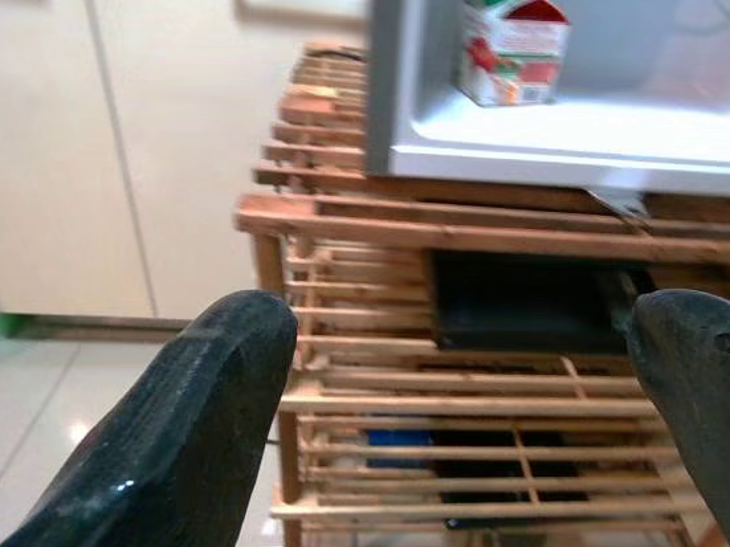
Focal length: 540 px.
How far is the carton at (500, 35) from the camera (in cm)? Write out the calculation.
True size ≈ 9.1 cm
Edges: (461, 33), (567, 40)
Size in pixels = √((567 − 461)² + (40 − 33)²) = 106 px
Depth = focal length × true size ÷ size in pixels = 540 × 9.1 ÷ 106 = 46.4 cm
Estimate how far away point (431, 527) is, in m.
0.839
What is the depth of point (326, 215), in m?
0.399
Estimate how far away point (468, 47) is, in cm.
47.0
